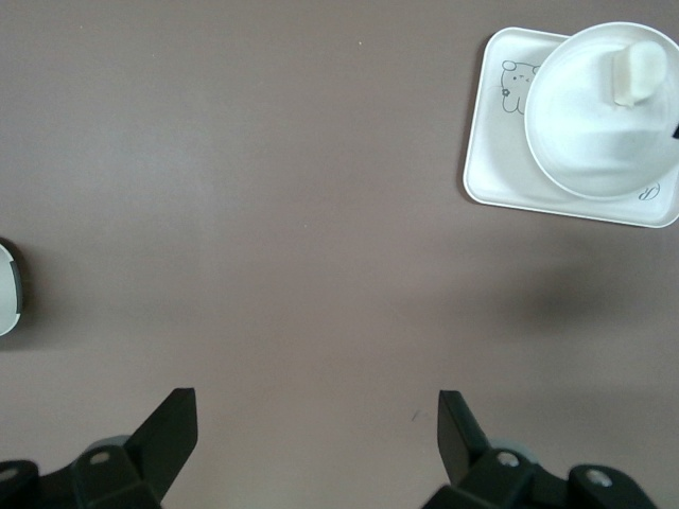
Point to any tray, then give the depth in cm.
(x=497, y=182), 54.5 centimeters
